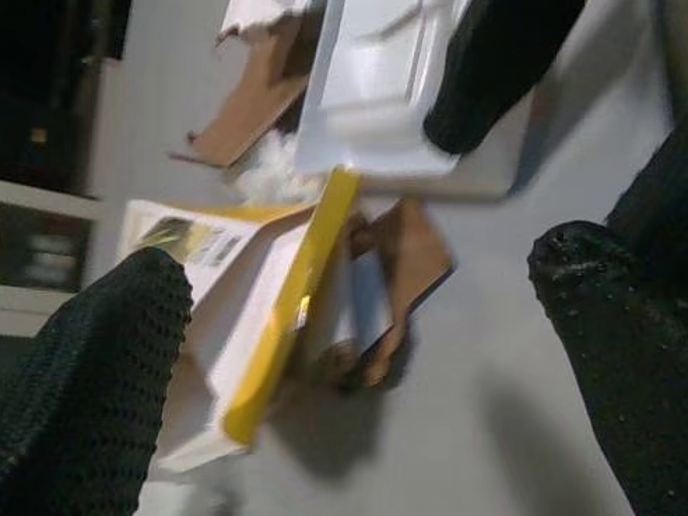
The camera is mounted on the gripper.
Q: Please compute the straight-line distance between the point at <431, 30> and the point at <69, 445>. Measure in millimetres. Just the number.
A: 160
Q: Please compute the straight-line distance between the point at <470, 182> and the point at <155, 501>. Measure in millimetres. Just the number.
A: 230
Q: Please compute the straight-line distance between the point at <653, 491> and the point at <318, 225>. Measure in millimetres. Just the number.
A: 140
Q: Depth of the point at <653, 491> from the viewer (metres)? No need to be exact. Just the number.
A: 0.07
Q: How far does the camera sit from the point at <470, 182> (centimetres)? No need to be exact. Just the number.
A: 18
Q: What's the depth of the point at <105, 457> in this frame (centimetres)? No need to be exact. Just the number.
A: 7
